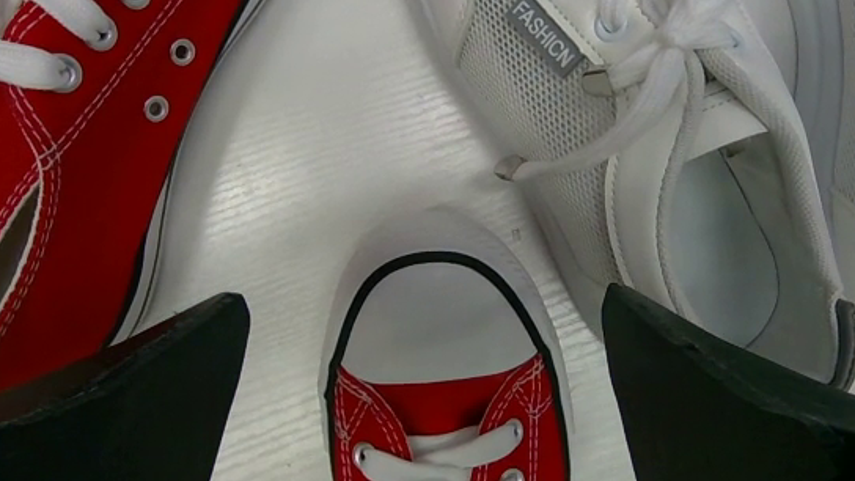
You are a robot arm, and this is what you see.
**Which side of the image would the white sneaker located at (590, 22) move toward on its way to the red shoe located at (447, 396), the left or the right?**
Left

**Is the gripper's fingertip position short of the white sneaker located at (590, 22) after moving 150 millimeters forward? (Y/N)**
N

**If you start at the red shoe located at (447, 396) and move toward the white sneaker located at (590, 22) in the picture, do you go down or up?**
Up

